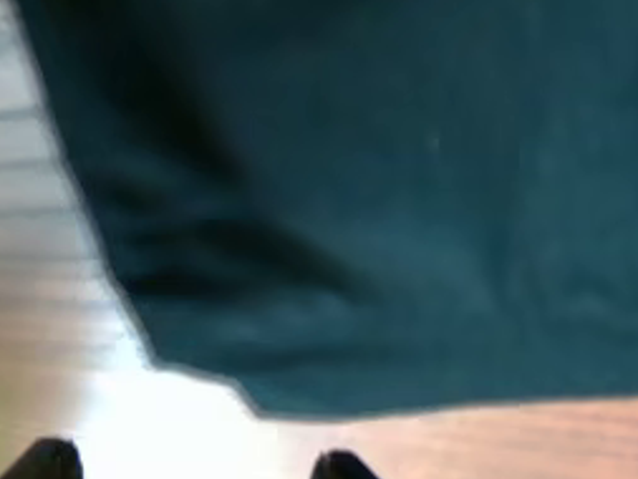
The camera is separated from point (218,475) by 23.9 cm.
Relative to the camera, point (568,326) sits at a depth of 19.8 cm.
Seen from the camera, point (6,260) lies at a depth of 17.9 cm.
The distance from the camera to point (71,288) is 18.6 cm.
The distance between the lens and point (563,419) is 22.4 cm.
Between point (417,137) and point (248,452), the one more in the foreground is point (417,137).
